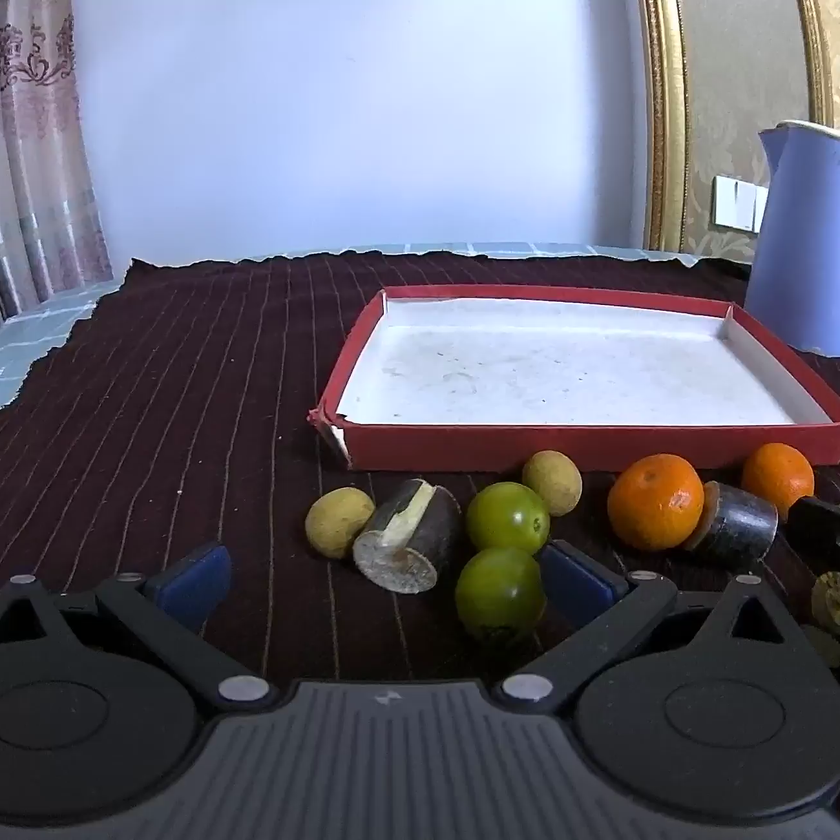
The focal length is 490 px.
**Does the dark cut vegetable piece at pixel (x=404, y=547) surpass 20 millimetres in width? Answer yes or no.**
yes

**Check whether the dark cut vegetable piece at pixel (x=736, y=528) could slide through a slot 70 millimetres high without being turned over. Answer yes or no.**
yes

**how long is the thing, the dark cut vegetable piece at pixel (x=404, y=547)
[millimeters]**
~46 millimetres

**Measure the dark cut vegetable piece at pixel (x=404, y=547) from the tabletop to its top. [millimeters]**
~28 millimetres

